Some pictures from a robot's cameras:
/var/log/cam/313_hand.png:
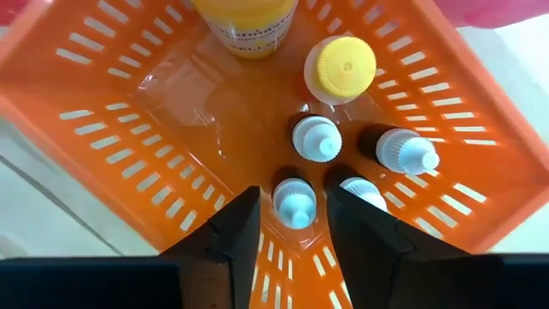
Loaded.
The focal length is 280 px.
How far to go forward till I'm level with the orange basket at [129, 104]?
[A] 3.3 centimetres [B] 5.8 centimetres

A

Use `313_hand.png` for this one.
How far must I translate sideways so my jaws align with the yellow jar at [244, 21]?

left by 1.8 centimetres

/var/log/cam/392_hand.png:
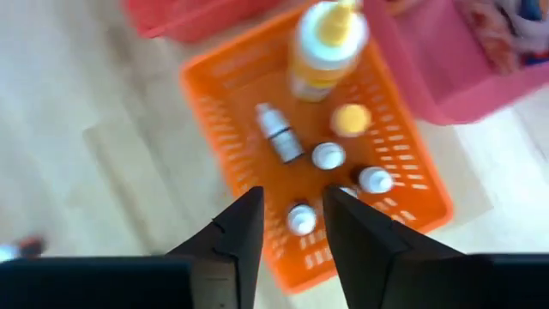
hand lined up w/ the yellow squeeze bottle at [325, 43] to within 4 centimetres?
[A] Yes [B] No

B

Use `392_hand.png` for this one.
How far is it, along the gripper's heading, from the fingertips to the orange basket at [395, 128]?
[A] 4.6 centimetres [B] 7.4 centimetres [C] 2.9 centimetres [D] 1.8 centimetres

B

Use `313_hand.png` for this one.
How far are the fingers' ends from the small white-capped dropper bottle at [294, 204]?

0.6 centimetres

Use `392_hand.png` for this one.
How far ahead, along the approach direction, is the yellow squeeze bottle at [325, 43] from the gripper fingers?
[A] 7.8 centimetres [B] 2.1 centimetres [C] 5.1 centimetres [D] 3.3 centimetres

D

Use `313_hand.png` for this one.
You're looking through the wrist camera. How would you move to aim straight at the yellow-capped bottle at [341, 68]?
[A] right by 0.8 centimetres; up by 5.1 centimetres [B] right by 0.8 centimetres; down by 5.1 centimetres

A

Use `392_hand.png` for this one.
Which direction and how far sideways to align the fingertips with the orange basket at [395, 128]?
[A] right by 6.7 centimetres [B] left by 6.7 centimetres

A

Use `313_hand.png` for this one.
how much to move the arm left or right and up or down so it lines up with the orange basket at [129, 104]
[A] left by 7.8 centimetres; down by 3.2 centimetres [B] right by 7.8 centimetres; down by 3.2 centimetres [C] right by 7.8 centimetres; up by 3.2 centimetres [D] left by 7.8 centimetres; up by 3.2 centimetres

D

